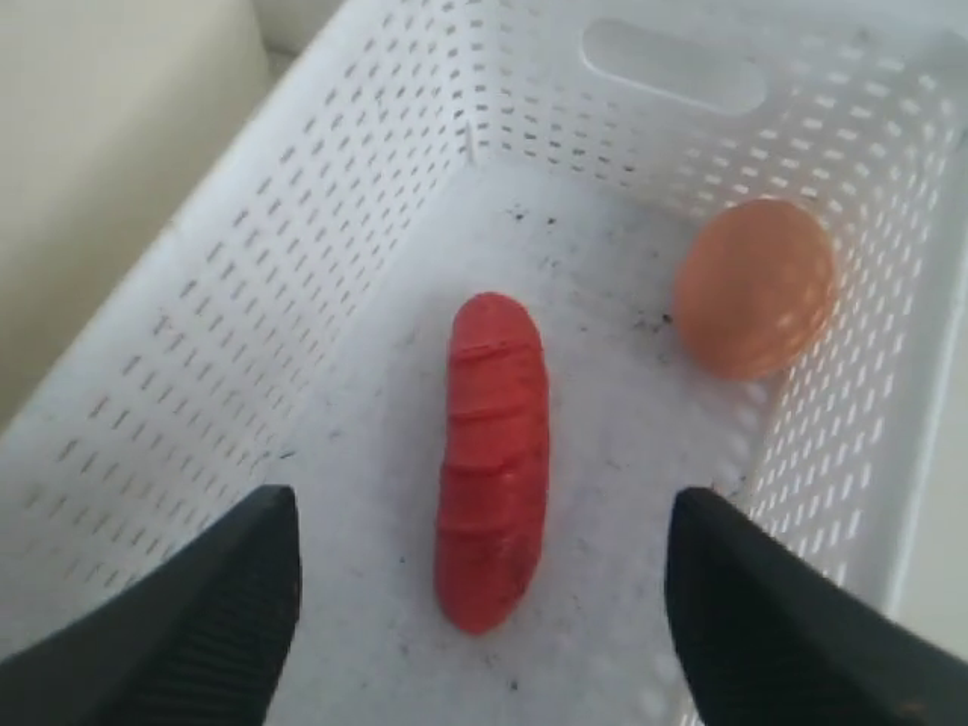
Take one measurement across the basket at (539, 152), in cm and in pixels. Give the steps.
True size ≈ 15.8 cm
Edges: (61, 360), (947, 363)
Size in the image = √((947 - 61)² + (363 - 360)²) = 886 px
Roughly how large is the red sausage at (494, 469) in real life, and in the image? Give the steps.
True size ≈ 9.0 cm
Edges: (483, 630), (506, 298)
Size in the image = √((506 - 483)² + (630 - 298)²) = 333 px
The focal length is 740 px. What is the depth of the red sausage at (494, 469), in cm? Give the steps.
Depth = focal length × true size / size in the image = 740 × 9.0 / 333 = 20.0 cm
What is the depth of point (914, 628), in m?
0.197
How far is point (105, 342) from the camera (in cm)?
13.9
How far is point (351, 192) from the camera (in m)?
0.203
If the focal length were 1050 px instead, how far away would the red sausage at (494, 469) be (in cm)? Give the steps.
Depth = focal length × true size / size in the image = 1050 × 9.0 / 333 = 28.4 cm
